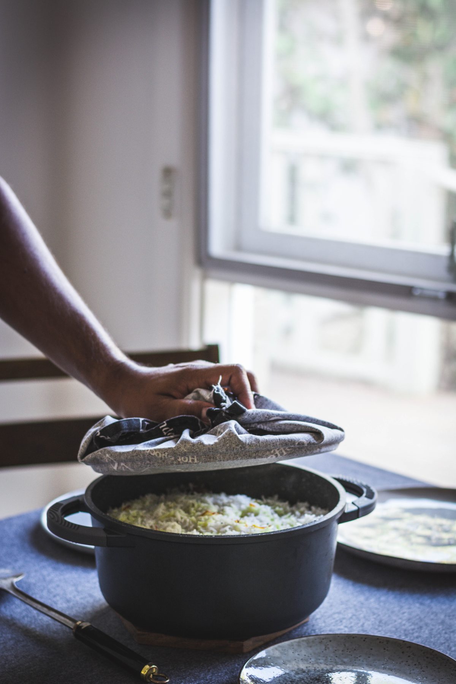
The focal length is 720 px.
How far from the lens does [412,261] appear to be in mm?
2074

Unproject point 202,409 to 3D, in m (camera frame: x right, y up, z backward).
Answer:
(-0.03, -0.08, -0.85)

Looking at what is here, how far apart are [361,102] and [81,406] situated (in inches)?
56.5

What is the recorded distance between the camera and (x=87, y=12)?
2428 mm

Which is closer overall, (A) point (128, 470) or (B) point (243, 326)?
(A) point (128, 470)

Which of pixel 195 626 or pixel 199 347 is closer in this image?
pixel 195 626

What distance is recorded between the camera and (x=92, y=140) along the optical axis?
2.52 m

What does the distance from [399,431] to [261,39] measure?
2.11 metres

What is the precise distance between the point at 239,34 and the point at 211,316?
0.93m

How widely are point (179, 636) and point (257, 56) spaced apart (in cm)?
201

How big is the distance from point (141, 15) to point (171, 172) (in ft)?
1.66

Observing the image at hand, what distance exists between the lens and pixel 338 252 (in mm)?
2229

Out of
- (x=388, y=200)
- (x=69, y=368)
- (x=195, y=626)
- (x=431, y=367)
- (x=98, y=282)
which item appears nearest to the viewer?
(x=195, y=626)

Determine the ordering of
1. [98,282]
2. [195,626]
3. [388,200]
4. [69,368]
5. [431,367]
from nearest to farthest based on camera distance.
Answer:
1. [195,626]
2. [69,368]
3. [388,200]
4. [98,282]
5. [431,367]

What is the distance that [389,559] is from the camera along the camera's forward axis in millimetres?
897

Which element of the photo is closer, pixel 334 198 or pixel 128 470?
pixel 128 470

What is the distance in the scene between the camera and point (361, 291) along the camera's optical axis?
205 cm

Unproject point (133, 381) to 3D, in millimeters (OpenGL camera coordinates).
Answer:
(-125, -52, -951)

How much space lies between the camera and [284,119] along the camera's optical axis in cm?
240

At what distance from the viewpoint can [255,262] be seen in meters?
2.29

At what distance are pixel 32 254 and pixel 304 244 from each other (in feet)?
4.44

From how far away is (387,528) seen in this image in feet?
3.30

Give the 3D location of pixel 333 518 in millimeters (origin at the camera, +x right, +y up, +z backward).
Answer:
(104, -176, -717)
